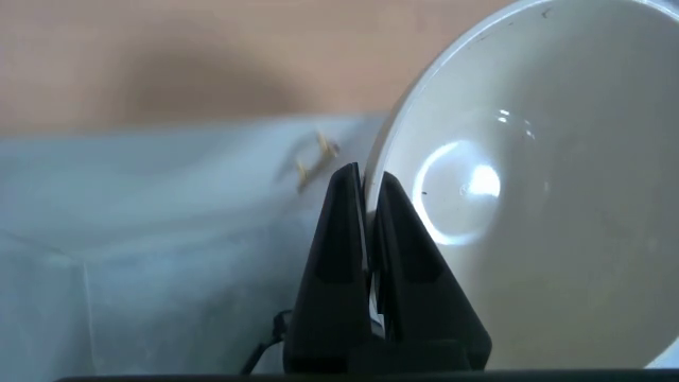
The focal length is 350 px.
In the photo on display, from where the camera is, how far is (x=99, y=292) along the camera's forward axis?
2.614 ft

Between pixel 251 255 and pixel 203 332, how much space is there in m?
0.226

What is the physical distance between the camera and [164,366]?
822 mm

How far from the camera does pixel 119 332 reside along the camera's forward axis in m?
0.799

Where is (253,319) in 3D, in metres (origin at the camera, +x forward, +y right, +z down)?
(0.921, -0.229, 0.331)

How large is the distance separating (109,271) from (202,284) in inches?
8.30

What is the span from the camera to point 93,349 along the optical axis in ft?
2.546

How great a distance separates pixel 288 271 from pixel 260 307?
122 mm

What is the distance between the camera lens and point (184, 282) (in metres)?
0.873

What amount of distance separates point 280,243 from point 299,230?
7.0 centimetres

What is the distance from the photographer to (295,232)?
1.024 metres

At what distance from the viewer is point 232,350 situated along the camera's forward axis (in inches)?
34.97

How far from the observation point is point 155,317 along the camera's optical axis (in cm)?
83.4

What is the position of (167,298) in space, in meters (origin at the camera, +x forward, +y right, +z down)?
(0.851, -0.424, 0.254)

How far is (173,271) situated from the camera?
0.868 meters

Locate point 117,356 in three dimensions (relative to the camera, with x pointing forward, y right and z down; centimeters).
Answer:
(79.0, -51.0, 36.9)
